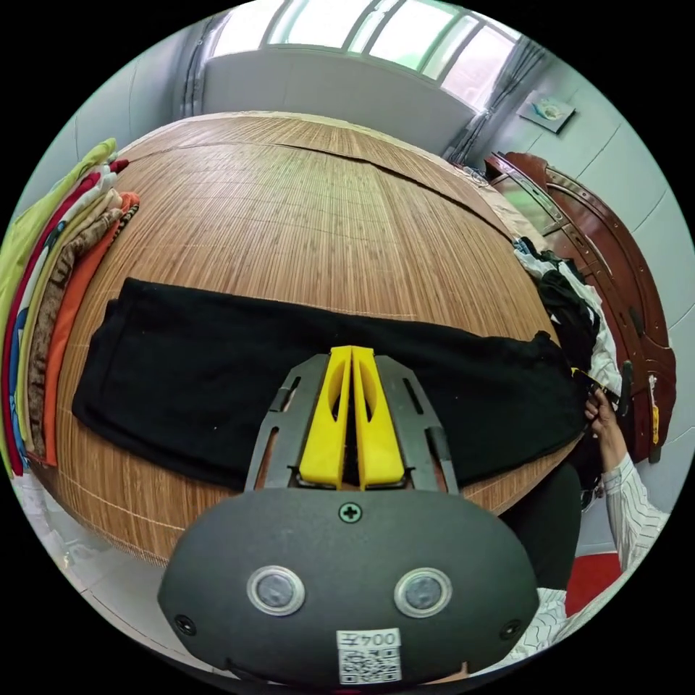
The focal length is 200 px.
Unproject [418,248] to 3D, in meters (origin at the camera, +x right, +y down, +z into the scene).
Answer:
(0.134, -0.206, 0.361)

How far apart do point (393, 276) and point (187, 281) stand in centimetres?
28.7

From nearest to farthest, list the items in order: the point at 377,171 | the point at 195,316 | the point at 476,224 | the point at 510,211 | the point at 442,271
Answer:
the point at 195,316 → the point at 442,271 → the point at 377,171 → the point at 476,224 → the point at 510,211

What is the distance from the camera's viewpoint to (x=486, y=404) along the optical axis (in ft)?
0.77

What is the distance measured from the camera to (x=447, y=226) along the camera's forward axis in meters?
0.47

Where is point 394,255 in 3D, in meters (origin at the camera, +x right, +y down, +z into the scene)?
(0.074, -0.166, 0.323)

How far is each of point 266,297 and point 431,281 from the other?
268mm

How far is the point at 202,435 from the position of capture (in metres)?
0.14

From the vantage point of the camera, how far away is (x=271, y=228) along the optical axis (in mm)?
264

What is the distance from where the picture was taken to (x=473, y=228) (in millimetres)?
557

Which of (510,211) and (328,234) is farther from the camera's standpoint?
(510,211)

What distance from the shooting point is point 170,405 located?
0.439ft

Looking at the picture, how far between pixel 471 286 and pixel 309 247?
0.33 m

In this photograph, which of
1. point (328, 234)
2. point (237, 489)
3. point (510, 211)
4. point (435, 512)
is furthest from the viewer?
point (510, 211)

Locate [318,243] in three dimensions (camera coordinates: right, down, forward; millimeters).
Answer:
(-50, -165, 280)

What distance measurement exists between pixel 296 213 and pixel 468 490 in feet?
1.58

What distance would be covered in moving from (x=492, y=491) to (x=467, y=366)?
18.7 cm

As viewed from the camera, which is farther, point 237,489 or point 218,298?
point 218,298

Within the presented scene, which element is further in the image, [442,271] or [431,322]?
[442,271]

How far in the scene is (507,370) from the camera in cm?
27.6

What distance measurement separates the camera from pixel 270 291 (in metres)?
0.22

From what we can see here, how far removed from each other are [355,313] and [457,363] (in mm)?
142

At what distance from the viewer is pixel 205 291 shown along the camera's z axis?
0.607 ft
